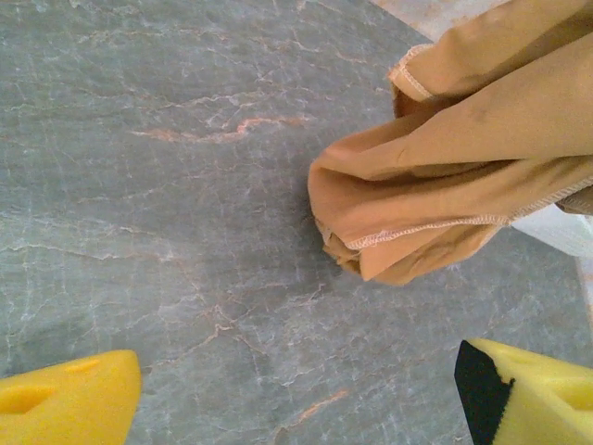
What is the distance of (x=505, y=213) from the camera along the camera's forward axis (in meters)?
0.236

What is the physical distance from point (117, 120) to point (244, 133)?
109 mm

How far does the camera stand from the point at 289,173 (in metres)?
0.356

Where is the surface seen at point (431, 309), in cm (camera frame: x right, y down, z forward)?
(15.8, 9.7, 41.3)

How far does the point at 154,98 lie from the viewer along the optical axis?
30.2 cm

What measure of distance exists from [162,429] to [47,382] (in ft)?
0.678

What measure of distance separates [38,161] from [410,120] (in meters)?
0.253

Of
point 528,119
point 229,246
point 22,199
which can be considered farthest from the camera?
point 229,246

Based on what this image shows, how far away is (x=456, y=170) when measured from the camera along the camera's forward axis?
23.3cm

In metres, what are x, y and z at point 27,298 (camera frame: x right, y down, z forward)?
(-0.164, 0.047, 0.223)

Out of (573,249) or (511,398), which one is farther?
(573,249)

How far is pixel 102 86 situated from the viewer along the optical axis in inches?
11.09

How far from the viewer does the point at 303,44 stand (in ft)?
1.362

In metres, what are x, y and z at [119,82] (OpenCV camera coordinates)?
(-0.138, -0.113, 0.290)

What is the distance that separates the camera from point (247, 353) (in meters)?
0.287

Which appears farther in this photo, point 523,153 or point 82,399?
point 523,153

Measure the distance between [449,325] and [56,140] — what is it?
0.427 metres

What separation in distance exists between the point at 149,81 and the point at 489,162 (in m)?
0.268

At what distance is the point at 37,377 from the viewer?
7.3cm

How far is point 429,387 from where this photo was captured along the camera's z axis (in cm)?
37.9

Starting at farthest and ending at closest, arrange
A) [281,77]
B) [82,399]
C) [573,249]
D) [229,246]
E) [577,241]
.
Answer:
[573,249] → [577,241] → [281,77] → [229,246] → [82,399]

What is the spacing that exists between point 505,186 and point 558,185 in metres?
0.028

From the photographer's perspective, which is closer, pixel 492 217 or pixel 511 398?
pixel 511 398
